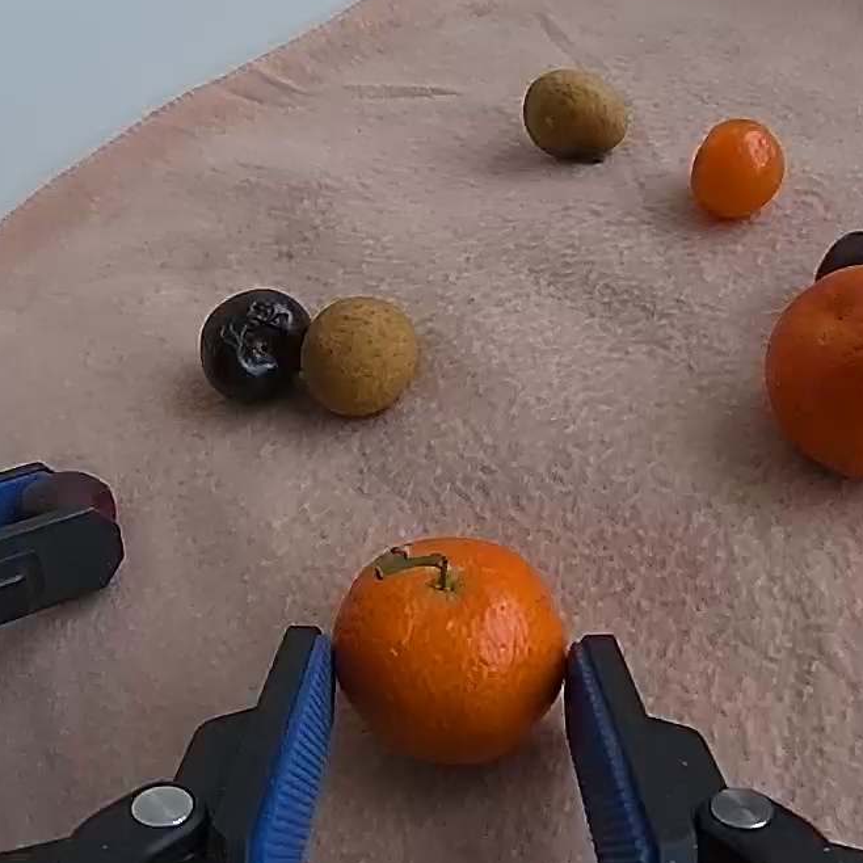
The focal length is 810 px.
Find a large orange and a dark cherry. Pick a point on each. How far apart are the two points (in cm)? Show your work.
Large orange: pixel (446, 631), depth ≈ 11.4 cm
Dark cherry: pixel (256, 329), depth ≈ 18.0 cm
Difference in the image plane ≈ 6.8 cm
Depth difference = 18.0 - 11.4 = 6.6 cm
Total distance = √(difference in the image plane² + depth difference²) = √(6.8² + 6.6²) = 9.5 cm
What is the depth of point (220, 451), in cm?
18.1
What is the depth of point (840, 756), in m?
0.114
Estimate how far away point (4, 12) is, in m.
0.220
